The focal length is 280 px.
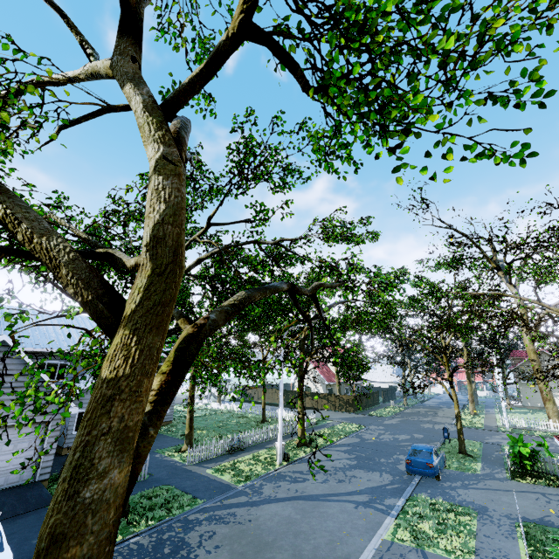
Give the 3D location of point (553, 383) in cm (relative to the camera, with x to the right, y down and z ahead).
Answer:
(4485, 1710, 4578)

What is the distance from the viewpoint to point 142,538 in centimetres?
988

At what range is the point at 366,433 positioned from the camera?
2648 centimetres

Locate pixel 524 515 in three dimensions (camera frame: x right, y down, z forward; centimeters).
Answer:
(1039, 1002, 1185)

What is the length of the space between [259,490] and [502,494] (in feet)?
39.5

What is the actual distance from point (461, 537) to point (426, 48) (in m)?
14.5

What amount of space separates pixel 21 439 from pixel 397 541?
1602 centimetres

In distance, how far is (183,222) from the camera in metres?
2.91

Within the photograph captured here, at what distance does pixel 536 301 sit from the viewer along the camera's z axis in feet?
57.9

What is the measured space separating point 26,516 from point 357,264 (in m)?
15.6

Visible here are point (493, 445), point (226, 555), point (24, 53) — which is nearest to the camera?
point (24, 53)

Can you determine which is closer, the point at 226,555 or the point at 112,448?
the point at 112,448

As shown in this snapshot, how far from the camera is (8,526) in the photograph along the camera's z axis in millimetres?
10117

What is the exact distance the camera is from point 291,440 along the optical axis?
2284 centimetres

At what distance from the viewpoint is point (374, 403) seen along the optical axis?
4528 centimetres

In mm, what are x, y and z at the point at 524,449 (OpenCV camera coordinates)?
(13799, 9568, 15742)

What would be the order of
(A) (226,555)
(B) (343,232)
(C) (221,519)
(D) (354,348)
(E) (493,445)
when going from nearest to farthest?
(D) (354,348) < (A) (226,555) < (C) (221,519) < (B) (343,232) < (E) (493,445)

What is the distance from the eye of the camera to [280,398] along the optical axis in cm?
1864

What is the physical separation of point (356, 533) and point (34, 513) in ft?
41.3

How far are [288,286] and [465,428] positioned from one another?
1408 inches

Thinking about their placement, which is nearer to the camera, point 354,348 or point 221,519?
point 354,348

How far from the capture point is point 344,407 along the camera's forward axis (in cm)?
3922

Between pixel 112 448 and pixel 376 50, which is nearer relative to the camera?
pixel 112 448
